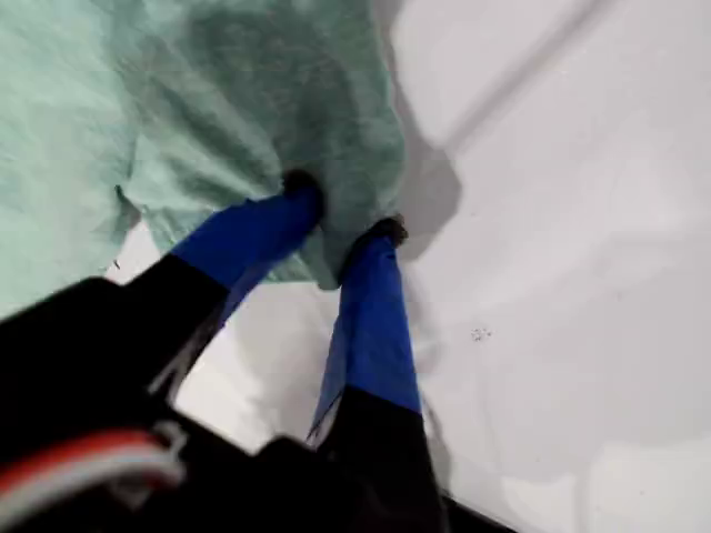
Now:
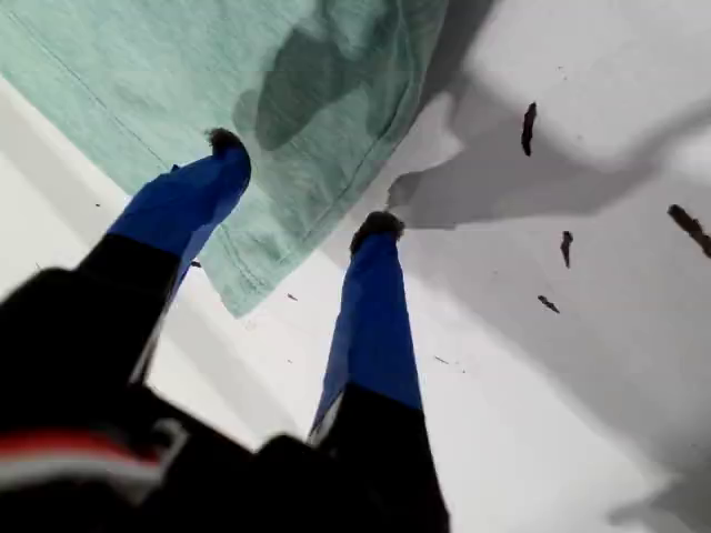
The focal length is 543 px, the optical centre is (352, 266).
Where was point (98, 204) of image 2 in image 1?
out of view
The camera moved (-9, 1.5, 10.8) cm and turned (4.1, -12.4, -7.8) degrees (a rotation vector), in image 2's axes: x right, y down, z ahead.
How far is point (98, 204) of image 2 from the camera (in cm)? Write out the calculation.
Match in image 1: out of view, so can't triangulate
Depth ≈ 22.2 cm
